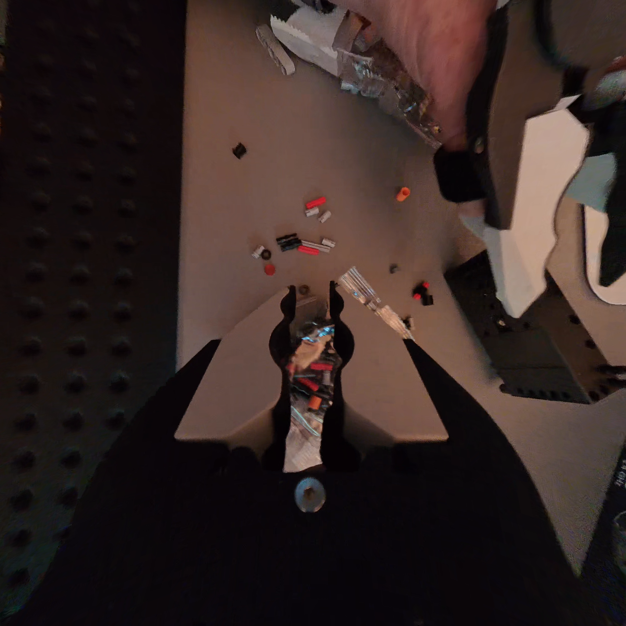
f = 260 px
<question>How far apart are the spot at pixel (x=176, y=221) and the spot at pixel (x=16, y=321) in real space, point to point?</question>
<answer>10.9 centimetres</answer>
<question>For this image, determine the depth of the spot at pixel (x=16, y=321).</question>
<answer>15.4 centimetres</answer>
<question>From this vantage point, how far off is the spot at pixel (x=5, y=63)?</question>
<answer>15.7 centimetres</answer>
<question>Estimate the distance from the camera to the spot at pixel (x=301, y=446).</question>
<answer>18.5 centimetres</answer>
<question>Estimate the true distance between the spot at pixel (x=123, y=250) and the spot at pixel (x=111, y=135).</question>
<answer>7.3 centimetres</answer>
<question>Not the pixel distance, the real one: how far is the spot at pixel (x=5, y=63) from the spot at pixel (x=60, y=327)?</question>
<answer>16.2 centimetres</answer>
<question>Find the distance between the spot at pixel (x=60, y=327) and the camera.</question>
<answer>15.8 centimetres</answer>
